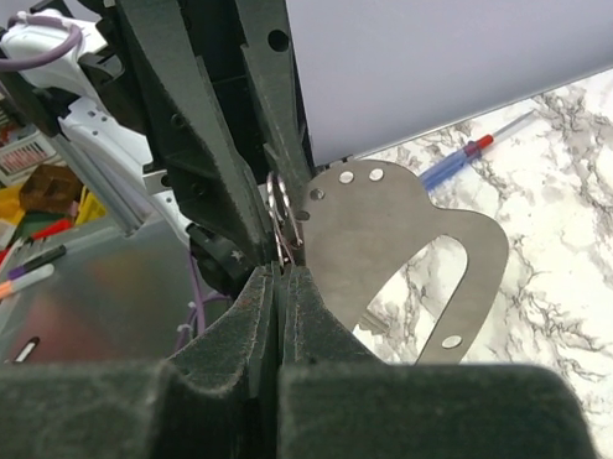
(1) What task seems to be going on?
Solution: Handling or hanging a flat grey metal part
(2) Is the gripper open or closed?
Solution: Closed, or nearly closed
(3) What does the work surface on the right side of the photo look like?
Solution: It is a white surface with a grey and brown marble pattern.
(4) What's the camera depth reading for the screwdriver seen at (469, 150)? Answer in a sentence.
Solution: From the viewpoint of this photo, the screwdriver seen at (469, 150) is 24.8 in away.
